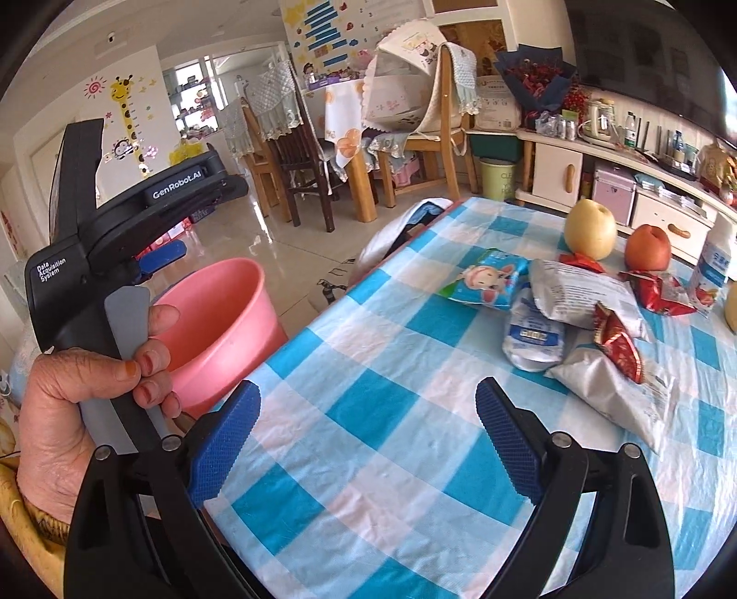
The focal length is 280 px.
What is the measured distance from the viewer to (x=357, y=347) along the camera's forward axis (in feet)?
0.878

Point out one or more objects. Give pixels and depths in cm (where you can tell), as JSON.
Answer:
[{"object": "blue cartoon-printed snack packet", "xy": [484, 279], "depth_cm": 27.3}, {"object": "red apple", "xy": [650, 249]}, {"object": "yellow pear", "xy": [591, 228], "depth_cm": 26.3}, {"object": "small white pouch", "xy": [535, 337], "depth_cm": 20.9}, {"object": "blue-and-white checked desk", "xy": [369, 360], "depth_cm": 25.4}]

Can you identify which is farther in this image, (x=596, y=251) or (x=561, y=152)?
(x=561, y=152)

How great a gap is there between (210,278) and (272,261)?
1125 mm

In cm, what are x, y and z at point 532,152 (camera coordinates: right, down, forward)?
(79.9, -75.5, 108.8)

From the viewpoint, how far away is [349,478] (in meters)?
0.174

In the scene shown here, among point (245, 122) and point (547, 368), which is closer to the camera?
point (547, 368)

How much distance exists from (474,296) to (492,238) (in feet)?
0.504

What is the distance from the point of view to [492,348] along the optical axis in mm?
236

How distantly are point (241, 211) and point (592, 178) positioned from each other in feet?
8.848

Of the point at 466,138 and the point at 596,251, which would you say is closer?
the point at 596,251

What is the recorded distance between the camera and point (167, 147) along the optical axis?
2.189 meters

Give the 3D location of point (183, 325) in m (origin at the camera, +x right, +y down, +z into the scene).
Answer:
(-0.281, 0.030, 0.360)

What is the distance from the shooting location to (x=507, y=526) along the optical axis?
12.5 cm

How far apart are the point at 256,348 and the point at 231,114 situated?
5.818 feet

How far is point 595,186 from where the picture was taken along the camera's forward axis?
0.905 m

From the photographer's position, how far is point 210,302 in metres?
0.382

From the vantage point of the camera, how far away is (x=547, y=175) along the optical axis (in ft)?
3.571
